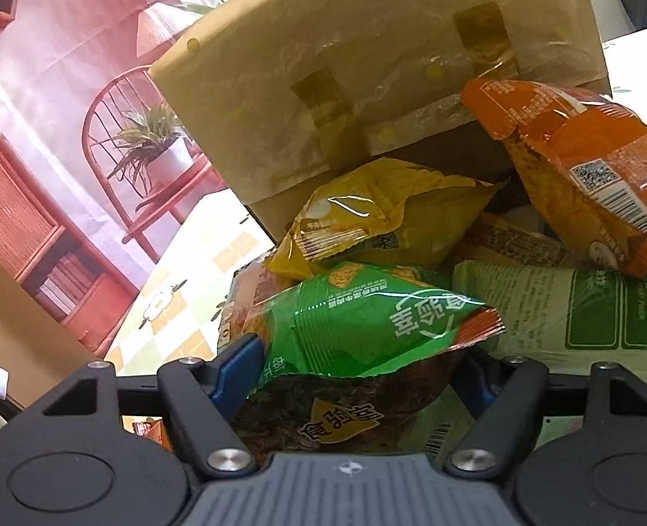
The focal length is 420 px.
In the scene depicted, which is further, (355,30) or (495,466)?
(355,30)

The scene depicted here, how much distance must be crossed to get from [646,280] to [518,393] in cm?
9.5

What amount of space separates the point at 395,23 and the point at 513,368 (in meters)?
0.203

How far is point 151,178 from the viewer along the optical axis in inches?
41.10

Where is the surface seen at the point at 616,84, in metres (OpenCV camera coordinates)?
(0.296, -0.179, 0.317)

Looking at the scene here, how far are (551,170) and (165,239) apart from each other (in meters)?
1.083

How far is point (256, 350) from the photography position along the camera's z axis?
125 millimetres

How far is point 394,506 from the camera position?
1.89 inches

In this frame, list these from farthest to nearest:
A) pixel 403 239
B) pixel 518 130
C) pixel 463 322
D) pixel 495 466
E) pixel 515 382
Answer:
1. pixel 403 239
2. pixel 518 130
3. pixel 463 322
4. pixel 515 382
5. pixel 495 466

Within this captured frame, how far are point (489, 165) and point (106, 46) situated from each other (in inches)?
42.24

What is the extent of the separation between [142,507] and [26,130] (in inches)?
42.62

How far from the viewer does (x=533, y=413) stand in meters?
0.069

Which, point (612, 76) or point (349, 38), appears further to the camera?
point (612, 76)

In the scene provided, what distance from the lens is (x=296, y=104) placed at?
26.3cm

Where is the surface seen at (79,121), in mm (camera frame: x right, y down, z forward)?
(-629, -346, 885)

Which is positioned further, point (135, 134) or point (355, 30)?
point (135, 134)

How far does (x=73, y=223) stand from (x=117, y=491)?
1.051 meters

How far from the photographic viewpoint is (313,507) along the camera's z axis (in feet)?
0.159

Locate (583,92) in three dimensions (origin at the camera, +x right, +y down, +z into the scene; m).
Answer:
(0.115, -0.075, 0.148)

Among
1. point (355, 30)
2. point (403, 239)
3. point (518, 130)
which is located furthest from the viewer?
point (355, 30)

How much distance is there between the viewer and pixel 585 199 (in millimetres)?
134

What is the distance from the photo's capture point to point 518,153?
6.50 inches

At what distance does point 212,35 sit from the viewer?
23.5 cm
